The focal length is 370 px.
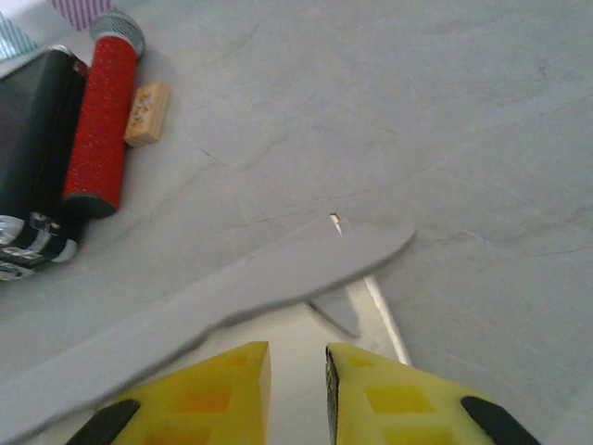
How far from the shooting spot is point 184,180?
0.934 ft

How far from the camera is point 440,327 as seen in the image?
169mm

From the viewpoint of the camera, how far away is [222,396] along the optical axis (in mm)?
69

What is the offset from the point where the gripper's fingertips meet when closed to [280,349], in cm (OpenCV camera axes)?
(-0.8, 3.3, 10.4)

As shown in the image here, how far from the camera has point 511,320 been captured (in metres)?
0.159

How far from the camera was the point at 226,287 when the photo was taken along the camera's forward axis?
0.227m

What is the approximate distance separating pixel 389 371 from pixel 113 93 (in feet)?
1.131

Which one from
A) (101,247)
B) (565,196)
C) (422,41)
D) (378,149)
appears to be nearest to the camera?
(565,196)

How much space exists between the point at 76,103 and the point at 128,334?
0.219 m

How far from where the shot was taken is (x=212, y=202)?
262 mm

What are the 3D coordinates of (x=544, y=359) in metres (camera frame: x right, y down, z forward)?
(0.104, 0.056, 0.148)

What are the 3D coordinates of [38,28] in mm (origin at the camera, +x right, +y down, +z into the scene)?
(-368, -283, 523)

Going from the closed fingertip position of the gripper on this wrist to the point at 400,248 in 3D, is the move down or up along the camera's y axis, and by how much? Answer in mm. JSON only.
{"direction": "up", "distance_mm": 22}

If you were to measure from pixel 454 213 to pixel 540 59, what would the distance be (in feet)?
0.344

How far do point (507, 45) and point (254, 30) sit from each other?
8.31 inches

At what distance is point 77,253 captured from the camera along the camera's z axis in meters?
0.302

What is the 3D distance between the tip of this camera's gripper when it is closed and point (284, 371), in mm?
107

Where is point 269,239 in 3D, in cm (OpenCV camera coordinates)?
(-1.4, 1.0, 22.9)

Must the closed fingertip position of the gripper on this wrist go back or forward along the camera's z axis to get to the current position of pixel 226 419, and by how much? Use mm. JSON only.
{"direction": "back", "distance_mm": 34}

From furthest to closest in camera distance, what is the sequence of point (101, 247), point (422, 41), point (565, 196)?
point (101, 247)
point (422, 41)
point (565, 196)

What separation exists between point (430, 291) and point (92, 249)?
0.260 meters

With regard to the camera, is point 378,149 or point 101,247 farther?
point 101,247

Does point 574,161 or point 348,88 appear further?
point 348,88

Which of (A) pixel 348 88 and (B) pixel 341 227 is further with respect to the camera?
(A) pixel 348 88

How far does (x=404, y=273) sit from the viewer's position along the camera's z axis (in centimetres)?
18.6

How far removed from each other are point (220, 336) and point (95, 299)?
119 mm

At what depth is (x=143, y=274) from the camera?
0.857 feet
